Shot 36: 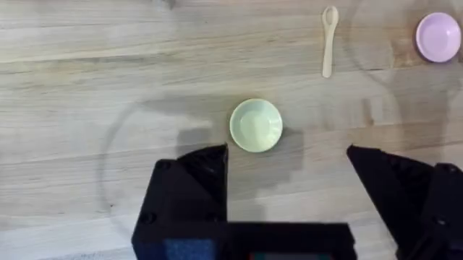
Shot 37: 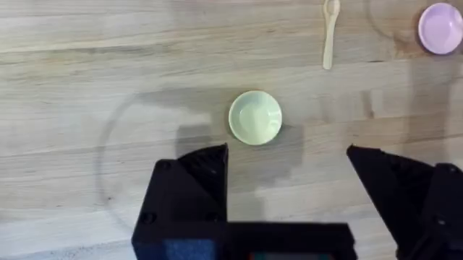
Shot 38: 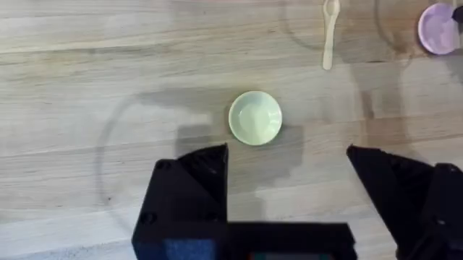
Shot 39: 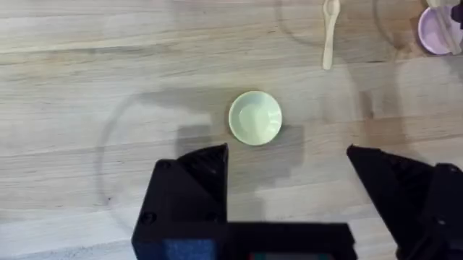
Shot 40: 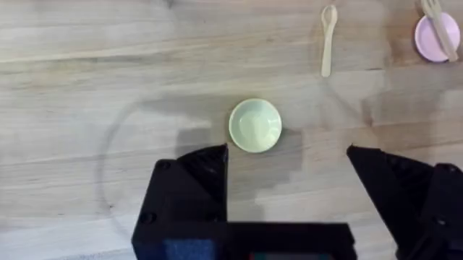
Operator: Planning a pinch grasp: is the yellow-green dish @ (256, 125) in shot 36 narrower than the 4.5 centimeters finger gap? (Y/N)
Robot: N
